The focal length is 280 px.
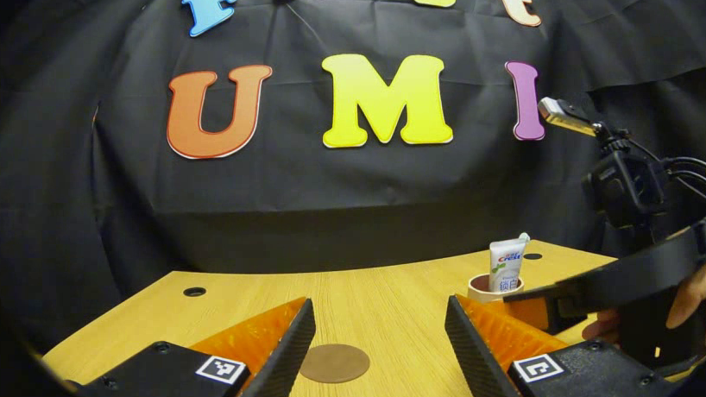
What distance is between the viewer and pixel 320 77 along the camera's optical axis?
645 millimetres

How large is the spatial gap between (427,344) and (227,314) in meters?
0.333

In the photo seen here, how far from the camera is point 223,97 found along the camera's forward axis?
0.608 m

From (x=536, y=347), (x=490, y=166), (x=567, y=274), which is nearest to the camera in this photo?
(x=536, y=347)

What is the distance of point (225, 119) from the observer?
1.997 ft

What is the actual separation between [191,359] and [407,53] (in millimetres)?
831

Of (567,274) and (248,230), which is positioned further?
(248,230)

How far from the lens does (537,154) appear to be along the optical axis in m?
0.695

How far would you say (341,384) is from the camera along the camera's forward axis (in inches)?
9.62

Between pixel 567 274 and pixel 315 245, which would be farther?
pixel 315 245

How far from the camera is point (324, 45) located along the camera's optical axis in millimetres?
646

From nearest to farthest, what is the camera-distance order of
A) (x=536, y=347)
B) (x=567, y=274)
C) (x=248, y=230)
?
1. (x=536, y=347)
2. (x=567, y=274)
3. (x=248, y=230)

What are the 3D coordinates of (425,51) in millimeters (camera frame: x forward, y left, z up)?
(679, -202, 489)

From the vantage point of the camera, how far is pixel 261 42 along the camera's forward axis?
0.626m

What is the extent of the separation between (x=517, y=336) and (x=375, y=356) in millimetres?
270

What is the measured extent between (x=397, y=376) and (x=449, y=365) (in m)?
0.064

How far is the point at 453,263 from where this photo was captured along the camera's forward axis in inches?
25.16

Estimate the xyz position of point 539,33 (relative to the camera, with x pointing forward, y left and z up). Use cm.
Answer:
(67.6, -68.0, 71.0)

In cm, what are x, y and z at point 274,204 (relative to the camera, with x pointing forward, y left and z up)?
(62.2, 18.4, -1.5)

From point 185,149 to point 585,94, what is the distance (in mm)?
1299

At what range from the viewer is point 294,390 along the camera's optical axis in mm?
230

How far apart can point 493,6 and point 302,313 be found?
1211 millimetres

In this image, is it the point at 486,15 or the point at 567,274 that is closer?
the point at 567,274
